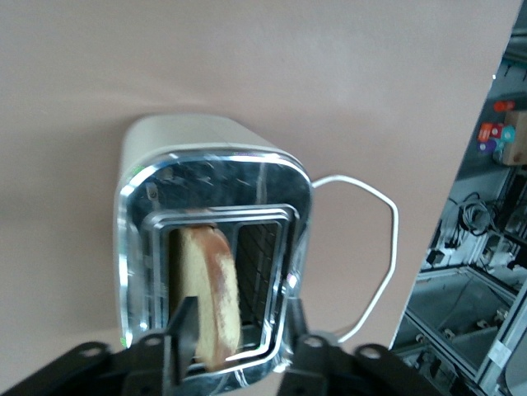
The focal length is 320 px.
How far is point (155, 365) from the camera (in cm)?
10.0
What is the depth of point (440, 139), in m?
0.542
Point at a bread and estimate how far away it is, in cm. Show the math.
Pixel: (212, 289)
Edges: (199, 226), (217, 367)
Span in the image = √((217 − 199)² + (367 − 226)²) = 142 px
Physical span ≈ 10.7 cm
Depth = focal length × physical span ÷ span in the image = 320 × 10.7 ÷ 142 = 24.1 cm
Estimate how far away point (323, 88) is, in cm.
42.6
